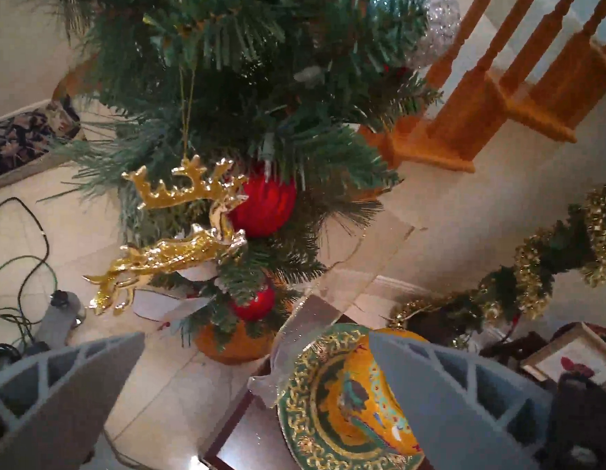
Query: If you measured from the camera, how much farther would the point at 392,157 be than the point at 164,223?
Result: 24.1 inches behind.
Query: garland visible?
Result: yes
Query: What's the camera depth reading for the point at 348,443?
Result: 18.5 inches or so.
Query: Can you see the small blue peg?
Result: no
